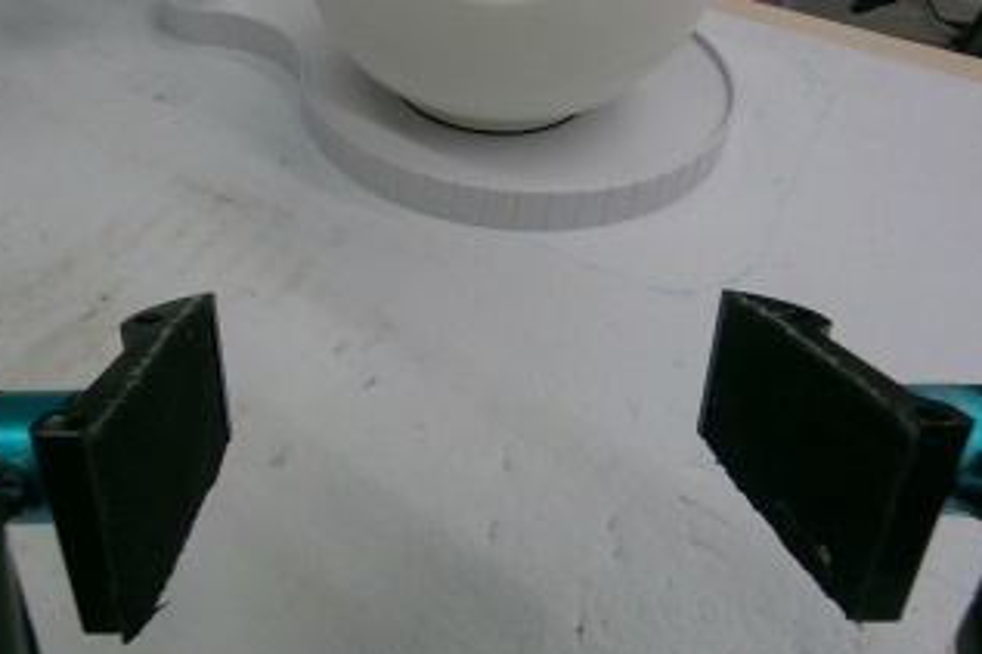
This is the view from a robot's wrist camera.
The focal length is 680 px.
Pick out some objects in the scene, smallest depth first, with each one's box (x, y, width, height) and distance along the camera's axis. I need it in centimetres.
1. white bowl: [316, 0, 393, 130]; 19.0 cm
2. white round tray: [158, 0, 576, 232]; 22.6 cm

